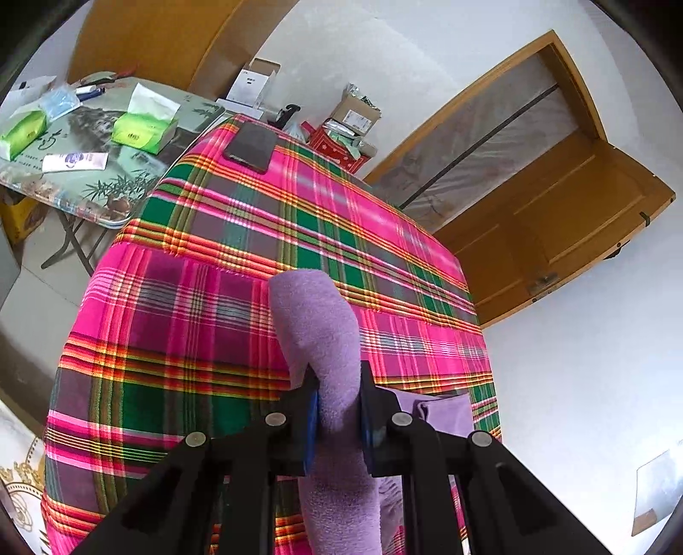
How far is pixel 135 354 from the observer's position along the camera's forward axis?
0.16 meters

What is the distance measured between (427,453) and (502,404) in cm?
156.1

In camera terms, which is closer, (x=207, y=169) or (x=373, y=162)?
(x=207, y=169)

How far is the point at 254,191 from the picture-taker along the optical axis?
1.083 feet

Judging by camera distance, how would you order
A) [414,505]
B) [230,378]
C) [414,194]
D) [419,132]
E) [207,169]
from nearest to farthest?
[414,505], [230,378], [207,169], [419,132], [414,194]

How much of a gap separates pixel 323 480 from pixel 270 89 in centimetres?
152.9

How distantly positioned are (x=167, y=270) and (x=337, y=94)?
1.33m

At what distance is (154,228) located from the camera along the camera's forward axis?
0.21m

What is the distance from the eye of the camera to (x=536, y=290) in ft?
3.34

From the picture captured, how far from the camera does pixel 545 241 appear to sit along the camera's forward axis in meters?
1.08

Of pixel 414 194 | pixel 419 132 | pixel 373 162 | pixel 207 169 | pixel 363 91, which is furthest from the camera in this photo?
pixel 414 194

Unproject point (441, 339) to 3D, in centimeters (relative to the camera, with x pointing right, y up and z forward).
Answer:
(19.5, -7.7, 47.2)

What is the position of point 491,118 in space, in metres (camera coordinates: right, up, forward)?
(1.011, 1.205, 1.208)

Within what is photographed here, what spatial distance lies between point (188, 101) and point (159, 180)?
406 millimetres

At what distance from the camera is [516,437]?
103.4 centimetres

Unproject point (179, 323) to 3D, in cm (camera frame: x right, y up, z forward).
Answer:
(-14.0, -2.1, 19.8)

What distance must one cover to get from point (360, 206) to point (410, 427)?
494 millimetres

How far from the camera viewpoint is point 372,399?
3.58 inches

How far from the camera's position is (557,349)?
103.9 cm

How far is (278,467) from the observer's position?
0.206ft

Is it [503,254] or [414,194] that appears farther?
[414,194]

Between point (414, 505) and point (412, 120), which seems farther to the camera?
point (412, 120)

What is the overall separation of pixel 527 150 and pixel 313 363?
7.106ft
